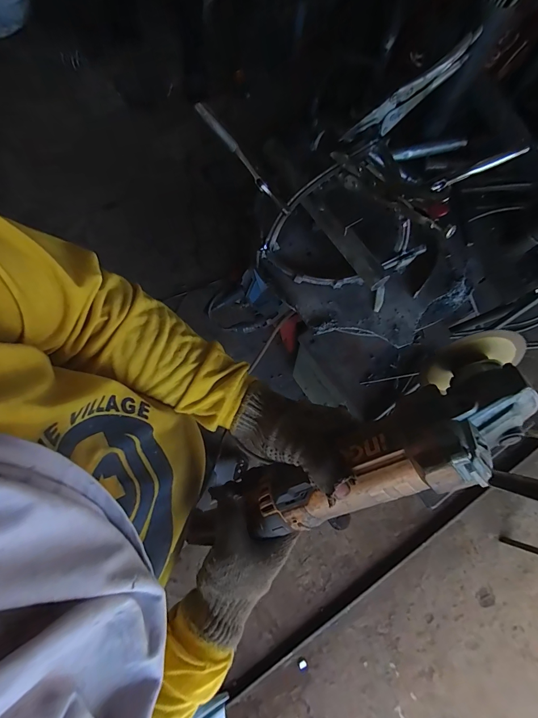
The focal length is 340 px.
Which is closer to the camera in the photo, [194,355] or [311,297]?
[194,355]

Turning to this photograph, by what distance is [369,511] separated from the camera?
1250 mm

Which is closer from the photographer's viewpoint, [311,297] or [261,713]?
[311,297]

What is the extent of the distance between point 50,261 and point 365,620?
1403mm

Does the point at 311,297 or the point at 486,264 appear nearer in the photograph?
the point at 311,297

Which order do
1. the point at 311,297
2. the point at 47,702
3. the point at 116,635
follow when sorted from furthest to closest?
the point at 311,297 → the point at 116,635 → the point at 47,702

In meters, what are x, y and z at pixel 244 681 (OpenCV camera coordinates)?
(-0.079, 1.027, 1.085)

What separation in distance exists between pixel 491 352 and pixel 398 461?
0.117 meters

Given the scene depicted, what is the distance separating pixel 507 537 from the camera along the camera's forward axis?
1.213 meters

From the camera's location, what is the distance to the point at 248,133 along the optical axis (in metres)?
1.604

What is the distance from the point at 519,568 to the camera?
4.048ft

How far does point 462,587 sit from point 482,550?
0.148 meters

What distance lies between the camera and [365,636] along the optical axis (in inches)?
45.17

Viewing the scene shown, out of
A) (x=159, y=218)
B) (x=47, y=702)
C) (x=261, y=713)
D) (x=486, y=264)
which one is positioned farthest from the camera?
(x=159, y=218)

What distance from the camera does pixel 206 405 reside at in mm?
322

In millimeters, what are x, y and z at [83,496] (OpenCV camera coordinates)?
(-103, 76, 190)

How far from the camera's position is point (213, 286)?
4.551 ft

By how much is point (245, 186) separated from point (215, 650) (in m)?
1.640

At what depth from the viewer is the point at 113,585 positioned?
0.590 ft

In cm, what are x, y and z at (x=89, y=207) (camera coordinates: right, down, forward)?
(-82.2, -69.2, 156.1)

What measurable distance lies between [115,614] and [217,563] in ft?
0.414

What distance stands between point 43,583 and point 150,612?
87mm

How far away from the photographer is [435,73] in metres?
0.434
